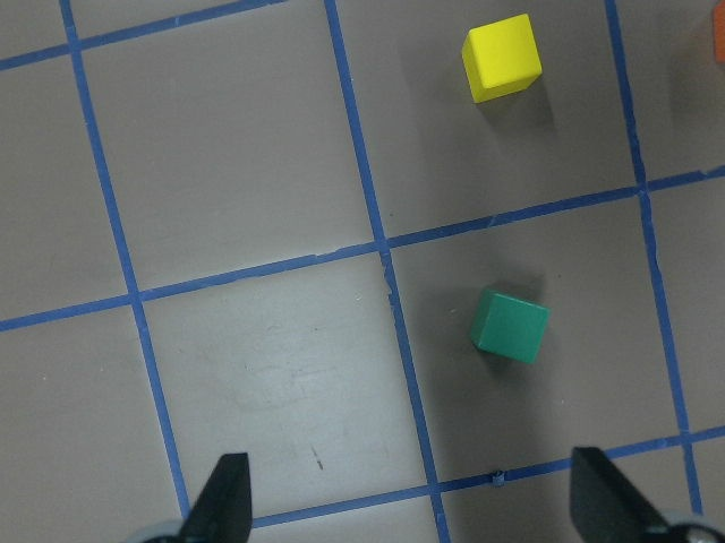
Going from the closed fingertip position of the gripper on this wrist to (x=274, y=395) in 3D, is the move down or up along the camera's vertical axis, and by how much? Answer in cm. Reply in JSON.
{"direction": "down", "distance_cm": 5.8}

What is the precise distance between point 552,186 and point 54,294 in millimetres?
475

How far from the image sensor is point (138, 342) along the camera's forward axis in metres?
0.498

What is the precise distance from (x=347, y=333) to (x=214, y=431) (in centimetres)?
15.9

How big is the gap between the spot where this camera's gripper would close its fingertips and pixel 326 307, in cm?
33.5

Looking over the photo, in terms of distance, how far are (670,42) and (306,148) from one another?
1.111 feet

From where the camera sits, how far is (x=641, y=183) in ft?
1.559

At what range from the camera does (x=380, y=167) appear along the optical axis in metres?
0.481

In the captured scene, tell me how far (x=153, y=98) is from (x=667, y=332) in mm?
519

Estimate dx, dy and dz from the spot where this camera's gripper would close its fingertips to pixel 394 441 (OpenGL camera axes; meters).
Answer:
(0.015, -0.102, -0.337)

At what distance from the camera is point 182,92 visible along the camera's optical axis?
0.481m

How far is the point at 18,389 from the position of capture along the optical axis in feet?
1.654

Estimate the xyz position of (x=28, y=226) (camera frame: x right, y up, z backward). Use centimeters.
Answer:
(-31.7, 4.4, -49.3)

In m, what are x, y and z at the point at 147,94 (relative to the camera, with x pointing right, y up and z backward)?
(-0.200, 0.165, -0.482)

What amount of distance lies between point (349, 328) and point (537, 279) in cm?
17.9

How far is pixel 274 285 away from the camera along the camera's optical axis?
1.610 feet

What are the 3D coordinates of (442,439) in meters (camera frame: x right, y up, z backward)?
(0.073, -0.157, -0.496)

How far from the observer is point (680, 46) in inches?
18.35

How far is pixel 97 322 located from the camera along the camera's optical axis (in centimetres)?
49.8

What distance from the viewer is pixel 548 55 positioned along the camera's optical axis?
470mm

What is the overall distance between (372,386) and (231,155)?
25.1cm

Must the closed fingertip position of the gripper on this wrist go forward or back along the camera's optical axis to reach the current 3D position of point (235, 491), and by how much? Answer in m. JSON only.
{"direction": "back", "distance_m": 0.030}
